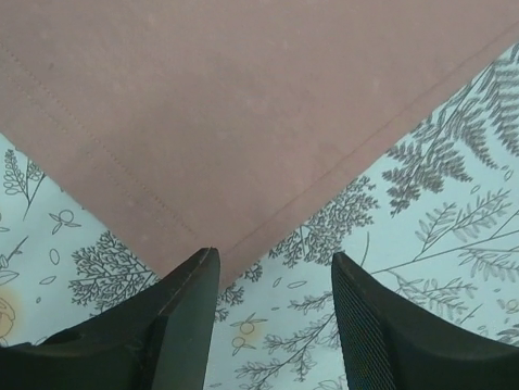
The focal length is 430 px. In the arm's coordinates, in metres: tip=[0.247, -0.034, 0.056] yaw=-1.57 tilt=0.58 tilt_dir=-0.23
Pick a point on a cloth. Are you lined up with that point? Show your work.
Cloth: pixel (203, 90)
Where the gripper would land: (259, 219)
Offset right in the image ≈ -0.022 m
Offset up in the image ≈ 0.055 m
Image right, in the arm's axes = (cos(yaw), sin(yaw)) = (cos(-1.57), sin(-1.57)) = (0.001, -1.000)
Image up, in the arm's axes = (-sin(yaw), cos(yaw)) = (1.000, 0.001)
Move = offset right × image right + offset up × image up = -0.022 × (0.001, -1.000) + 0.055 × (1.000, 0.001) = (0.055, 0.022) m
Goal = tip + move = (0.247, -0.034) + (0.055, 0.022) = (0.302, -0.012) m
Length of the move = √(0.055² + 0.022²) = 0.059 m
Lined up (within 0.02 m)? 0.059 ≥ 0.02, so no
